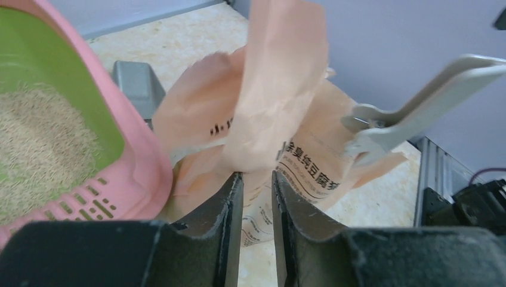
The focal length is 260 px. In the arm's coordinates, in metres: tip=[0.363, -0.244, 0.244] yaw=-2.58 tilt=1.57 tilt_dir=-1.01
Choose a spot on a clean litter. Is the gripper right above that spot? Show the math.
Clean litter: pixel (42, 143)
Spot straight below the gripper: (196, 272)
Offset right in the image ≈ -0.217 m
Offset up in the image ≈ 0.126 m
Image right, in the arm's axes = (cos(yaw), sin(yaw)) = (cos(-2.58), sin(-2.58)) = (-0.846, -0.533)
Image up, in the arm's axes = (-sin(yaw), cos(yaw)) = (0.533, -0.846)
Move = offset right × image right + offset up × image up = -0.217 × (-0.846, -0.533) + 0.126 × (0.533, -0.846) = (0.251, 0.009) m
Target = tip + move = (0.363, -0.244) + (0.251, 0.009) = (0.614, -0.235) m
Distance to move = √(0.251² + 0.009²) = 0.251 m
Lined up (within 0.02 m)? 0.251 ≥ 0.02, so no
